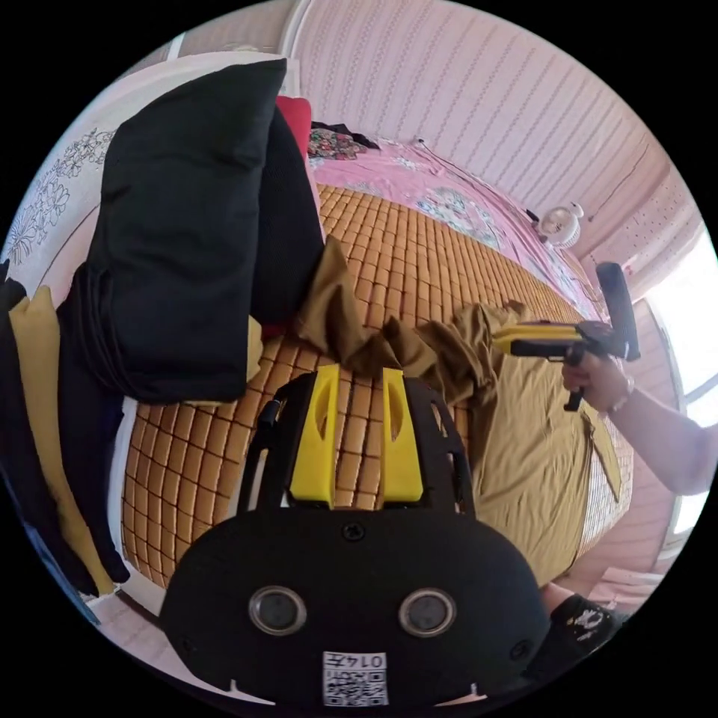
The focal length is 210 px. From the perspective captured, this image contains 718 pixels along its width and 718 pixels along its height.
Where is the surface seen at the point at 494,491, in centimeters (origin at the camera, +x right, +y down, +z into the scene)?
(19.4, 18.0, 23.7)

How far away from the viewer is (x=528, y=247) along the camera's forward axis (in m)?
0.56

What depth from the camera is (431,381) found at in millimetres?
256

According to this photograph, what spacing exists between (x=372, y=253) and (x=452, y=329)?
179 mm

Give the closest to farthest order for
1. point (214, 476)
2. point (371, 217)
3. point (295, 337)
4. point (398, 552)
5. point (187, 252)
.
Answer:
1. point (398, 552)
2. point (187, 252)
3. point (214, 476)
4. point (295, 337)
5. point (371, 217)

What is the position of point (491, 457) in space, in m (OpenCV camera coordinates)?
(0.189, 0.131, 0.253)

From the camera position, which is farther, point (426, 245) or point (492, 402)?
point (426, 245)

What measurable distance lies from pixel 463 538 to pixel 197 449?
9.09 inches

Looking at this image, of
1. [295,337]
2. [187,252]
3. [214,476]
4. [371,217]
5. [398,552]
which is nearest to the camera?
[398,552]

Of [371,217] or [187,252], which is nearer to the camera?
[187,252]

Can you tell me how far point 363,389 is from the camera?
0.784 ft

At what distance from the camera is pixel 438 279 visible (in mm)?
334

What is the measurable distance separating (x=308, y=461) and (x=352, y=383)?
0.564 feet

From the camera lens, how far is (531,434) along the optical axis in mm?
283

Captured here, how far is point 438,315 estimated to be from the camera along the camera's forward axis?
30.3 cm

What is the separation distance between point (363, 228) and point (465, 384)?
0.33 metres

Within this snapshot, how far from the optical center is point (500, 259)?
0.44m

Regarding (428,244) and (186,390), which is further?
(428,244)

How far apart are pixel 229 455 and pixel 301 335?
14.8 centimetres

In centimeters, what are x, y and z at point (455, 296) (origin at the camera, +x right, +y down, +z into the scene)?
(16.1, -12.0, 32.9)

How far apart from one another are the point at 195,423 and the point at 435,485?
0.23 meters

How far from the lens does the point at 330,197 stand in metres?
0.38

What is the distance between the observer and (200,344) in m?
0.13
